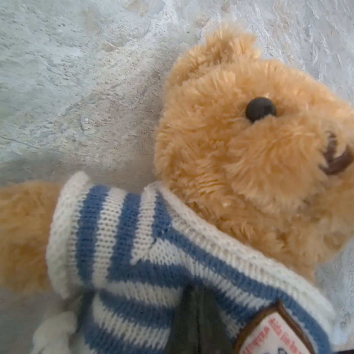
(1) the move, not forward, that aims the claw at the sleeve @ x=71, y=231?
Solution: left by 1.8 in, up by 1.3 in
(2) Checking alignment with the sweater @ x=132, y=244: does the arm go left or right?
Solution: left
